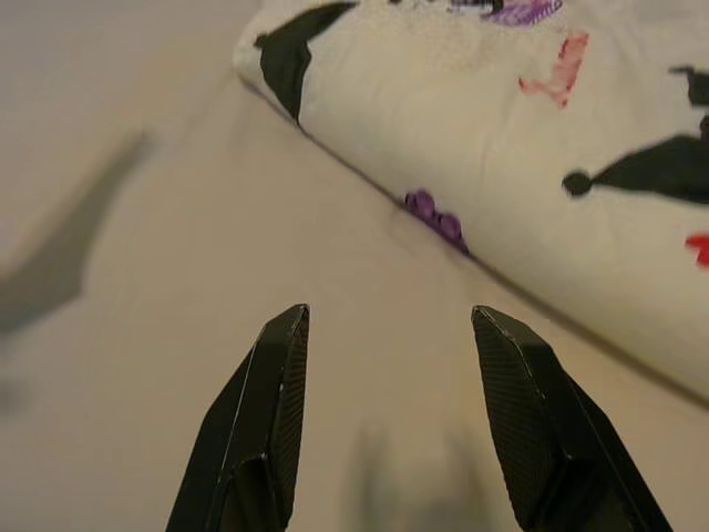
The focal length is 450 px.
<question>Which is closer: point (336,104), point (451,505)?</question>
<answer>point (451,505)</answer>
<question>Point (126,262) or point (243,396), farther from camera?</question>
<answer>point (126,262)</answer>
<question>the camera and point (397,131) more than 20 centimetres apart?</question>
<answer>yes</answer>
